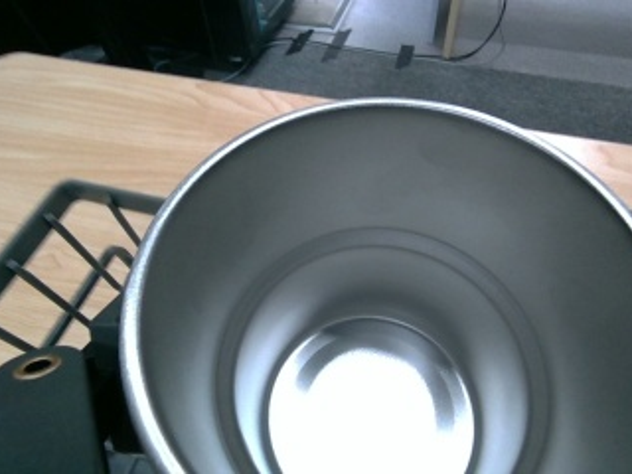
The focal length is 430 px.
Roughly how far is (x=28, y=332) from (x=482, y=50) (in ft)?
5.219

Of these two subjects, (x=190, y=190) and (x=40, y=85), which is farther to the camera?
(x=40, y=85)

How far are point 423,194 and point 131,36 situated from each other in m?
1.538

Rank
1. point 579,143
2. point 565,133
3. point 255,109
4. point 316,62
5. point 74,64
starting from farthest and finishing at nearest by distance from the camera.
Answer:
point 316,62 > point 565,133 > point 74,64 > point 255,109 > point 579,143

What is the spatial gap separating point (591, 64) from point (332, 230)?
1.685 metres

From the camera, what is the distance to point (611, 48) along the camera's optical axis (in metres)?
1.406

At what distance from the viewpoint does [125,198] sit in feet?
0.517

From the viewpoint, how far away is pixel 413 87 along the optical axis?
4.522ft

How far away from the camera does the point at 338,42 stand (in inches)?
61.29

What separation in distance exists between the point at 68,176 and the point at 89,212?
0.041 meters

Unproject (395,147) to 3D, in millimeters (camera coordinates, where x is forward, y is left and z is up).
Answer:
(78, -15, 17)

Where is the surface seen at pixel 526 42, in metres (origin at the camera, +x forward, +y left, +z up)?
(1.463, -0.744, 0.688)

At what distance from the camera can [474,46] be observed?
1458 millimetres

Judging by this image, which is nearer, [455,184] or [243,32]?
[455,184]

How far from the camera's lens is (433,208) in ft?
0.277

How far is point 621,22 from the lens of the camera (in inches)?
58.07

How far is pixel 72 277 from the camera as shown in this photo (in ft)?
0.866
